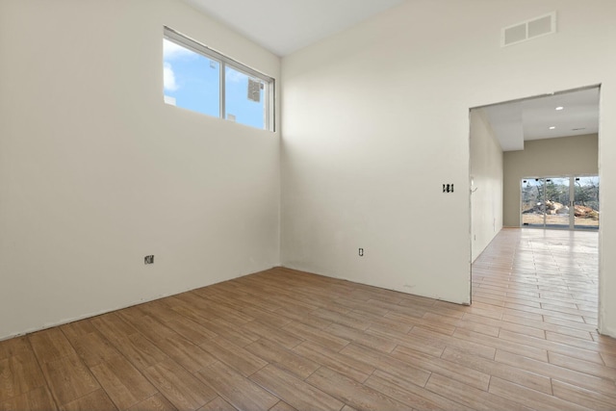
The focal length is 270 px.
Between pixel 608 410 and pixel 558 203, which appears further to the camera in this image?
pixel 558 203

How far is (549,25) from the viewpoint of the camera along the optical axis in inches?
99.5

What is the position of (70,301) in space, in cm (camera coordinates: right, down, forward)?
(-226, 92, 261)

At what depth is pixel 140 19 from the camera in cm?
302

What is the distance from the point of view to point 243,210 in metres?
4.21

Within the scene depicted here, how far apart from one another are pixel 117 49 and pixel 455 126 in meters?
3.72

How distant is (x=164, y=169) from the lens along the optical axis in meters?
3.26

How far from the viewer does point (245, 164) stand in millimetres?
4223

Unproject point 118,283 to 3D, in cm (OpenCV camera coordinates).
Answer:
(-201, 83, 292)

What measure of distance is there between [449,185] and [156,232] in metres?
3.42

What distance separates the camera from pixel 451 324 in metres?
2.51

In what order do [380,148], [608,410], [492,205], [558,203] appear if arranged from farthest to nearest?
[558,203]
[492,205]
[380,148]
[608,410]

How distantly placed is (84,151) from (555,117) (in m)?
9.95

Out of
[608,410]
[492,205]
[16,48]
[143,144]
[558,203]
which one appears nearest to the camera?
[608,410]

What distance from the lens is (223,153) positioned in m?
3.90

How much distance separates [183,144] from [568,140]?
41.0 feet

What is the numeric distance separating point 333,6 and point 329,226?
2946 millimetres

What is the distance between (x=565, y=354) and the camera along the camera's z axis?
2.00 m

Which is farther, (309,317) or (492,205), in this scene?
(492,205)

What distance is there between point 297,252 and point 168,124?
2.66 metres

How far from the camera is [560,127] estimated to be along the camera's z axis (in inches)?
326

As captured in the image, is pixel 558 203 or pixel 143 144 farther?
pixel 558 203

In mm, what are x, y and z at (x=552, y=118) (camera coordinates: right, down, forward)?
(6524, -2307, 7297)
